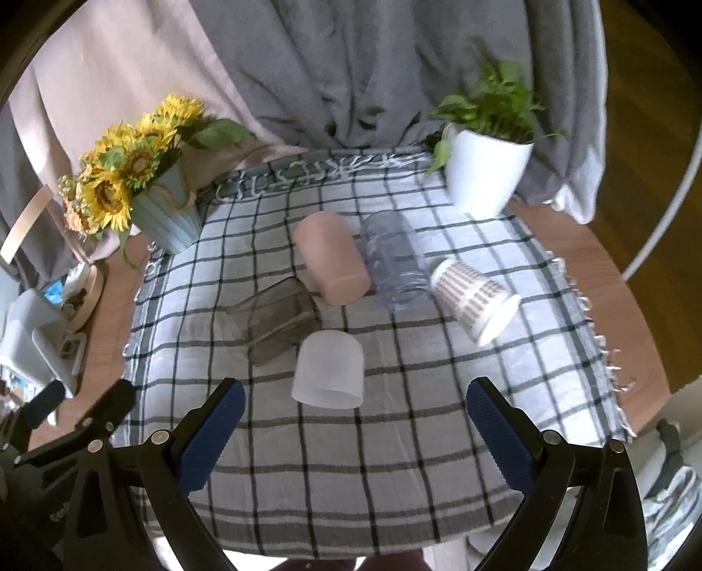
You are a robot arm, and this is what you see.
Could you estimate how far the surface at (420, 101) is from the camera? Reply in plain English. The depth of the surface at (420, 101) is 38.3 cm.
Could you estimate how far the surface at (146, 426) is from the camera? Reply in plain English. The depth of the surface at (146, 426) is 25.4 cm.
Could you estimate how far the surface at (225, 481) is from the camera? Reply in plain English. The depth of the surface at (225, 481) is 22.4 cm.
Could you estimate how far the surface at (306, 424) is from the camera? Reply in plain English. The depth of the surface at (306, 424) is 25.8 cm.
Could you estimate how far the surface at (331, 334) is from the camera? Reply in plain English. The depth of the surface at (331, 334) is 25.7 cm.
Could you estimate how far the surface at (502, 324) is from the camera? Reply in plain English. The depth of the surface at (502, 324) is 28.0 cm.
